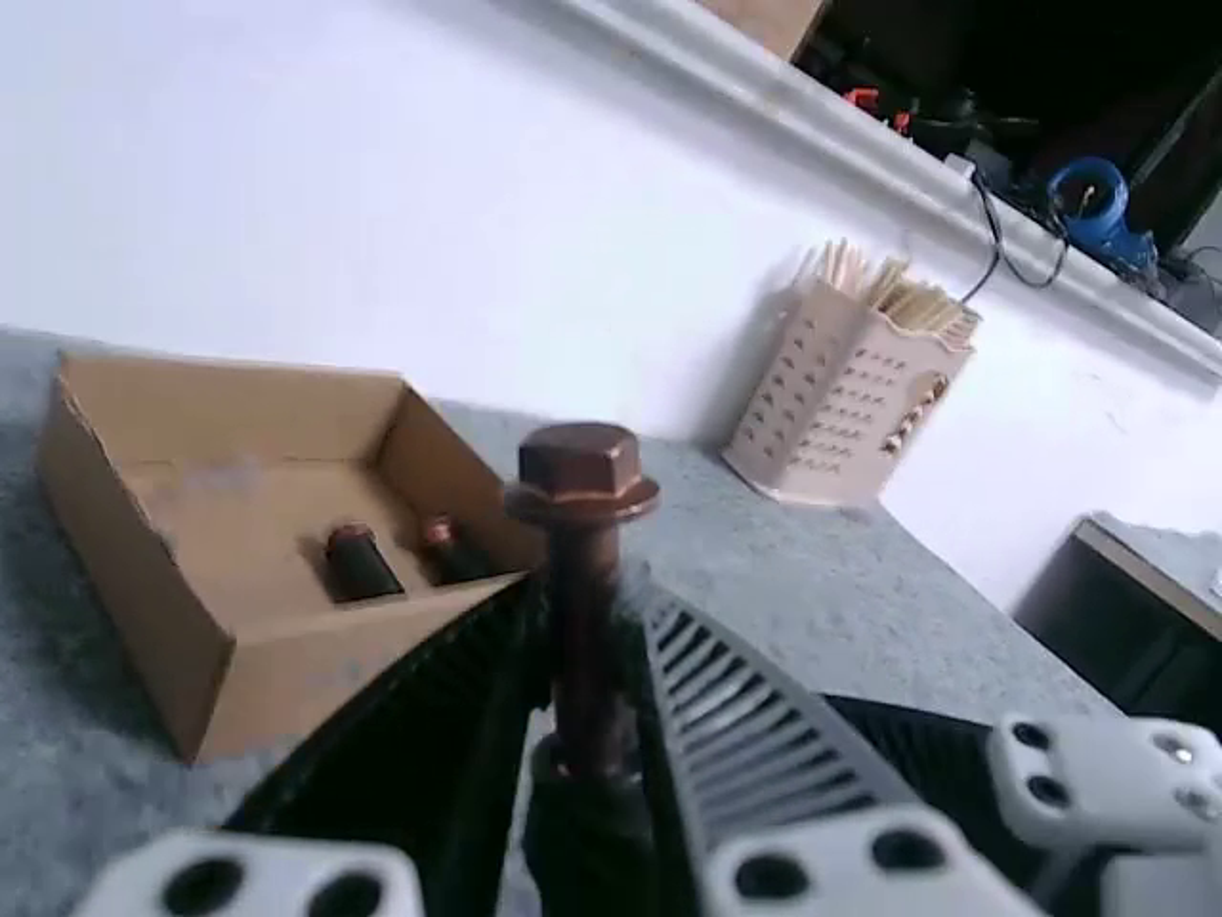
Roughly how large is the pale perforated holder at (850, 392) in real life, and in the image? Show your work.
Real span ≈ 15.8 cm
Opposite edges: (803, 500), (886, 318)
Apparent span = √((886 − 803)² + (500 − 318)²) = 200 px
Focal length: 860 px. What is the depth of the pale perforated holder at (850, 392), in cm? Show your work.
Depth = focal length × real span ÷ apparent span = 860 × 15.8 ÷ 200 = 67.9 cm
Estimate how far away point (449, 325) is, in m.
0.524
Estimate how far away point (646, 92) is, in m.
0.502
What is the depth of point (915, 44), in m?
0.985
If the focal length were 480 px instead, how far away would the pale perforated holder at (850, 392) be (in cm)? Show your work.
Depth = focal length × real span ÷ apparent span = 480 × 15.8 ÷ 200 = 37.9 cm
